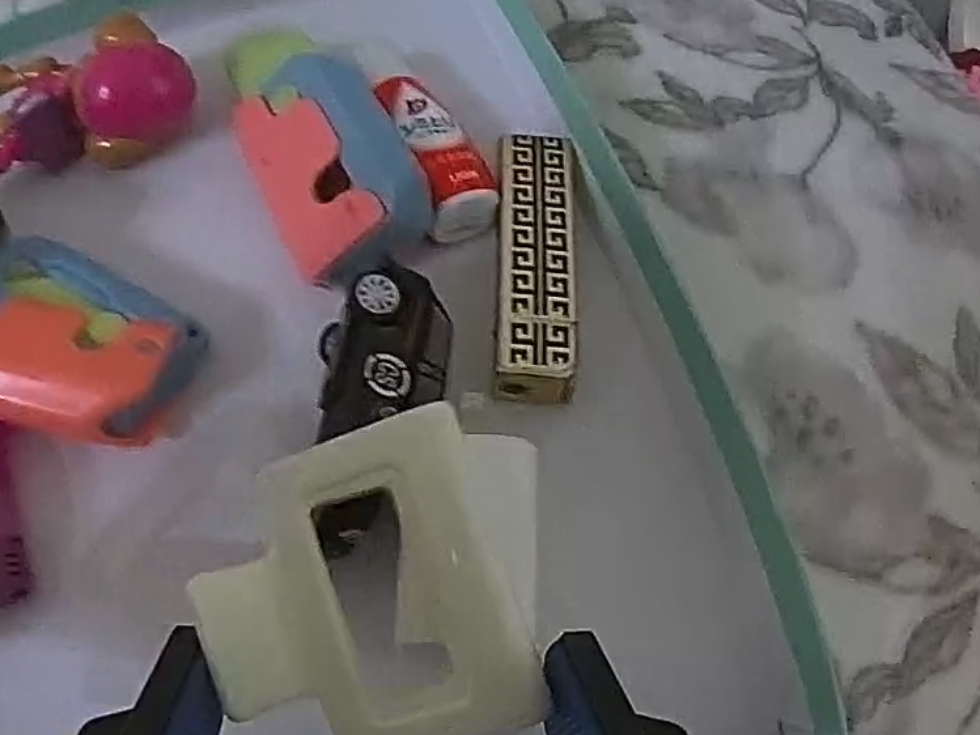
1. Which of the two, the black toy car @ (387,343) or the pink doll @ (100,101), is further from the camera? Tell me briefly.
My answer is the pink doll.
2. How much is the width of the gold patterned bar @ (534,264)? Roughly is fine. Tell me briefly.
Just about 2 centimetres.
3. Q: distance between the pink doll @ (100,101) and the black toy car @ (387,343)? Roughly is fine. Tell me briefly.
~12 centimetres
